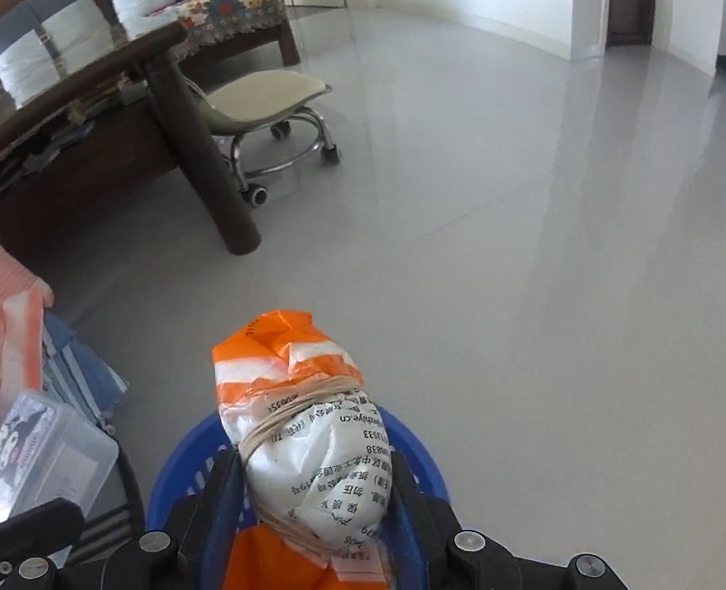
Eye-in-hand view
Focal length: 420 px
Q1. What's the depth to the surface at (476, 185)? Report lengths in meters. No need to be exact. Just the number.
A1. 0.92

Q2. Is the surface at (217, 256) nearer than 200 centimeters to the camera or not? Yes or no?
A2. yes

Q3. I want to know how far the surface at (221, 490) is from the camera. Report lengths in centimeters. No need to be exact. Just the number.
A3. 9

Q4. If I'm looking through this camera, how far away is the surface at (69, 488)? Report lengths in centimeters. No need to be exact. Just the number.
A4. 12

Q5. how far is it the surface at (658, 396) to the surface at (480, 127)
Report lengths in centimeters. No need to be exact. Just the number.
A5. 84

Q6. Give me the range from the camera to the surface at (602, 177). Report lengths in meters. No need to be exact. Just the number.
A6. 0.94

